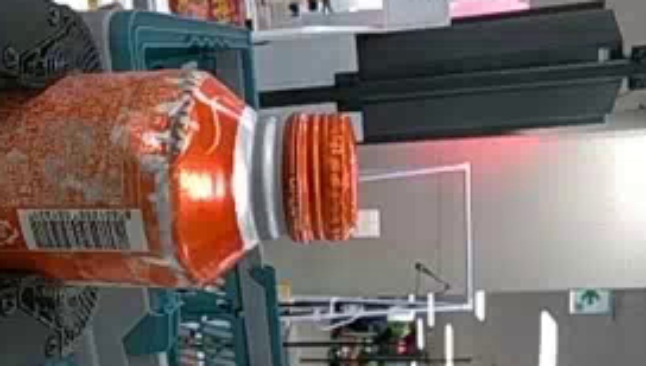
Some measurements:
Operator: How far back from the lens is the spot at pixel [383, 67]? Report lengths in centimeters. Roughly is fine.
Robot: 147 centimeters.
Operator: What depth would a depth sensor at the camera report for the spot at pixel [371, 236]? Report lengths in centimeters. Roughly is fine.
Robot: 234 centimeters.
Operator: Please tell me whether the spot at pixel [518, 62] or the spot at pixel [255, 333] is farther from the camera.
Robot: The spot at pixel [518, 62].
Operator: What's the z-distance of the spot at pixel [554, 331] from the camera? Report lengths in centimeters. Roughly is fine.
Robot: 403 centimeters.
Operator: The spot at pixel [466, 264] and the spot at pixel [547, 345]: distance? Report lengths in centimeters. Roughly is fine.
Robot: 237 centimeters.
